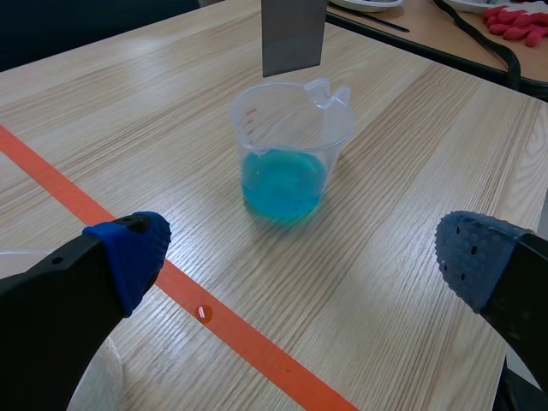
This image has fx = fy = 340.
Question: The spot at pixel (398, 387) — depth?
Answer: Looks like 21.5 cm.

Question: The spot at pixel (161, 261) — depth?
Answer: Looks like 10.8 cm.

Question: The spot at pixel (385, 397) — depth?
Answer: Looks like 21.1 cm.

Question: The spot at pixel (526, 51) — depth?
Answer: Looks like 60.0 cm.

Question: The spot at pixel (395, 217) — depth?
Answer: Looks like 31.1 cm.

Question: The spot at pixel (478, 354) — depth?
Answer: Looks like 23.3 cm.

